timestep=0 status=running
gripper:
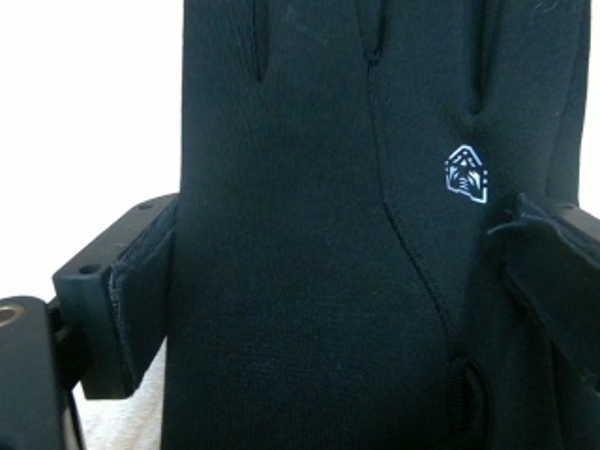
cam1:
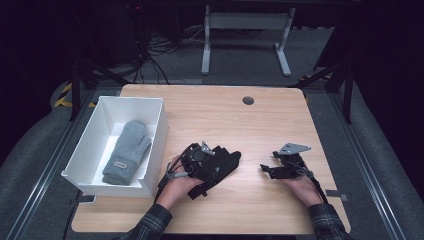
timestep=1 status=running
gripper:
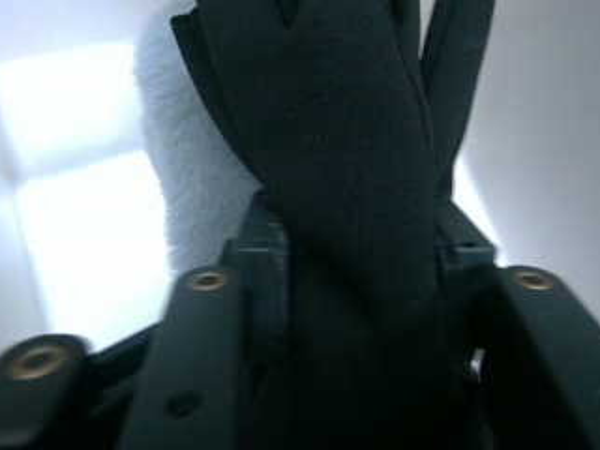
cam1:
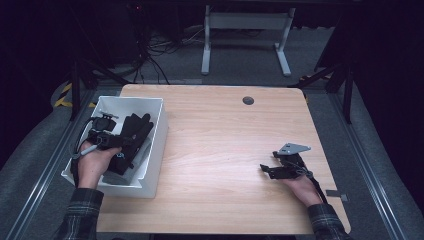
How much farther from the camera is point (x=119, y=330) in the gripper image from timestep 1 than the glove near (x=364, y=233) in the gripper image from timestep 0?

2.8 inches

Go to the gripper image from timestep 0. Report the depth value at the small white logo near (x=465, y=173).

3.8 inches

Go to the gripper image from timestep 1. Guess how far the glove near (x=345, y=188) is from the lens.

3.4 inches

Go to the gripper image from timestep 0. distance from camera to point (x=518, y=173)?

3.8 inches

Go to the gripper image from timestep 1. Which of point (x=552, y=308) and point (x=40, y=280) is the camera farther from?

point (x=40, y=280)

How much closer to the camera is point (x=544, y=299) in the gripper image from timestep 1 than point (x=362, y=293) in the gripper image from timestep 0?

0.8 inches

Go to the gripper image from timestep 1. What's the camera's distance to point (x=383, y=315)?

3.2 inches

